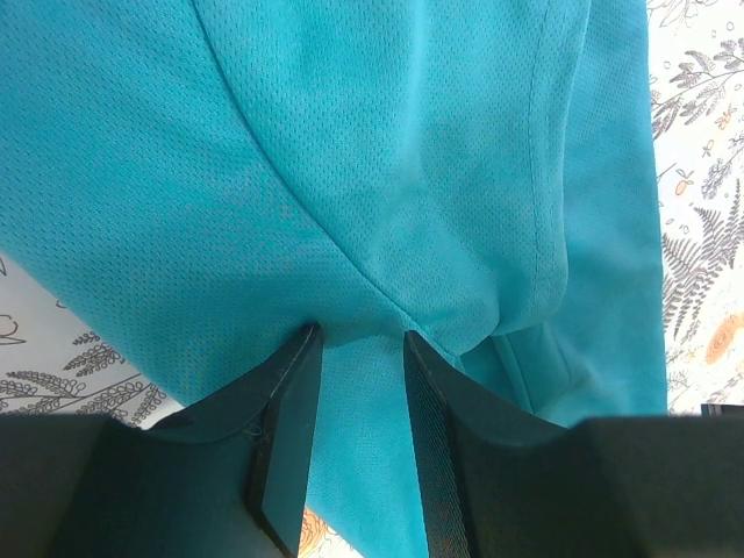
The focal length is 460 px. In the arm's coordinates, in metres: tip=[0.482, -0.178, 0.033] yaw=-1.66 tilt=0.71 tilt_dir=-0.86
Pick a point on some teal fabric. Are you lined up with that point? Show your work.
Teal fabric: pixel (230, 173)
Where the gripper would land if it went straight down: (350, 331)
Gap right in the image ≈ -0.035 m
Gap up in the image ≈ 0.055 m
Image right, in the arm's axes = (cos(yaw), sin(yaw)) = (cos(-1.66), sin(-1.66)) = (-0.089, -0.996)
Image up, in the arm's axes = (-sin(yaw), cos(yaw)) = (0.996, -0.089)
Move = gap right * image right + gap up * image up = -0.035 * (-0.089, -0.996) + 0.055 * (0.996, -0.089) = (0.058, 0.030) m
Target = tip + move = (0.482, -0.178) + (0.058, 0.030) = (0.540, -0.148) m
Distance to move = sqrt(0.058^2 + 0.030^2) = 0.065 m
Lined up (within 0.02 m)? 0.065 >= 0.02, so no
